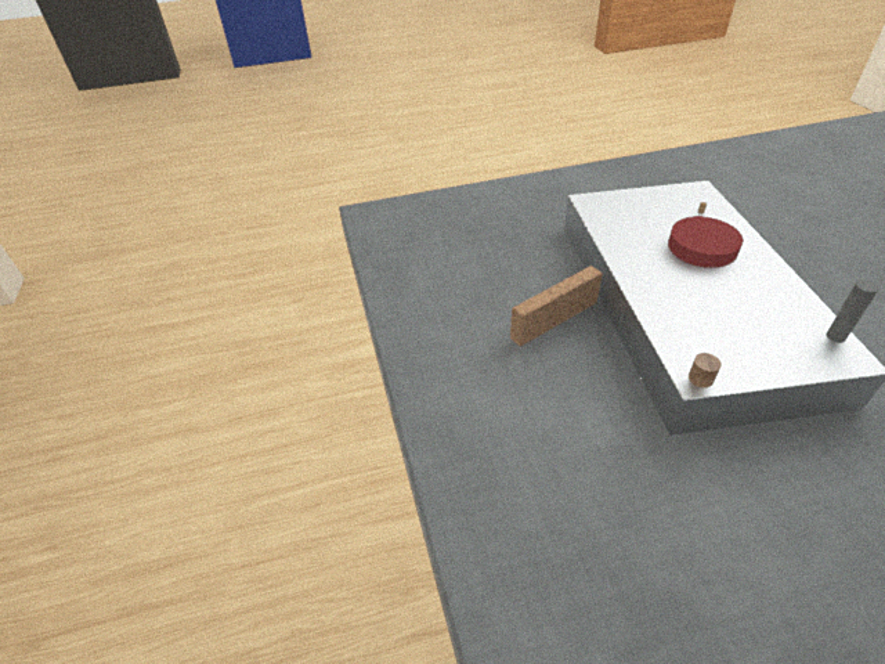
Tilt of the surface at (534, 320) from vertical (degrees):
0
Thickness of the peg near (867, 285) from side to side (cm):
1.1
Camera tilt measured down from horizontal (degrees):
44
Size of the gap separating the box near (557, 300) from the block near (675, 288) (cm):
0.4
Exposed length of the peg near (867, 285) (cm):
3.7
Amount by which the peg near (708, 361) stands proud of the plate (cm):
1.3
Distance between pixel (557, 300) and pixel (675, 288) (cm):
7.4
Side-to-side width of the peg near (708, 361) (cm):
1.4
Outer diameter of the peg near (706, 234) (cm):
4.6
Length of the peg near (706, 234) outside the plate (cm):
1.1
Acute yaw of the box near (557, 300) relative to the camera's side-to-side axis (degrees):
35
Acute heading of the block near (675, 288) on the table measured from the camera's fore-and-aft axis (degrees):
5
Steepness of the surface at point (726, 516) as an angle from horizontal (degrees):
0
